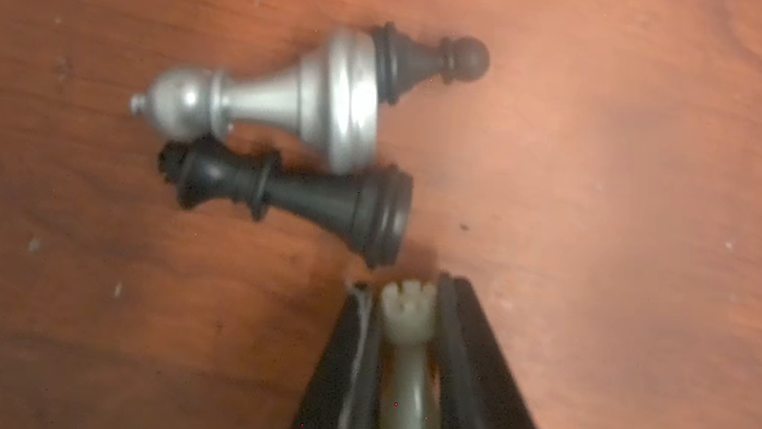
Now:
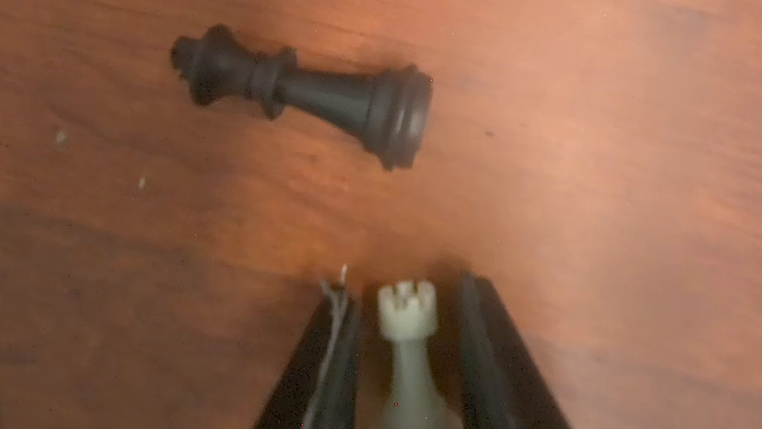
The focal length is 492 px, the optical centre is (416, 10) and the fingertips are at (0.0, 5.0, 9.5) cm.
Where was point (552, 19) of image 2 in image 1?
[519, 118]
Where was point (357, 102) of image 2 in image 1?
[344, 203]
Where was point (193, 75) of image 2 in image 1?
[181, 180]
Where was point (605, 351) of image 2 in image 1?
out of view
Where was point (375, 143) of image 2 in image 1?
[360, 243]
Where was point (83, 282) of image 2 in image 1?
[48, 401]
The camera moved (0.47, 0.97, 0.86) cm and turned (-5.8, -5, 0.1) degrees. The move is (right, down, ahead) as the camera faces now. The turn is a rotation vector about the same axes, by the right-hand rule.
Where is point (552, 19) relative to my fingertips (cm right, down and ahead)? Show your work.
In image 1: (519, 118)
Lens distortion: small, but non-square pixels can throw off triangulation
Depth by eye ≈ 10.0 cm
Right of the camera = (x − centre x) × depth / focal length = (552 − 416) × 10.0 / 492 = 2.8 cm
Down from the camera = (y − centre y) × depth / focal length = (19 − 10) × 10.0 / 492 = 0.2 cm
Offset = (right, down, depth) − fingertips = (2.8, 0.2, 10.0) − (0.0, 5.0, 9.5) = (2.8, -4.8, 0.5) cm
Between the fingers? no
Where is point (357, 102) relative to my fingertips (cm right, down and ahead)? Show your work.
In image 1: (344, 203)
Lens distortion: small, but non-square pixels can throw off triangulation
Depth by eye ≈ 8.8 cm
Right of the camera = (x − centre x) × depth / focal length = (357 − 416) × 8.8 / 492 = -1.1 cm
Down from the camera = (y − centre y) × depth / focal length = (102 − 10) × 8.8 / 492 = 1.6 cm
Offset = (right, down, depth) − fingertips = (-1.1, 1.6, 8.8) − (0.0, 5.0, 9.5) = (-1.1, -3.4, -0.7) cm
Between the fingers? no
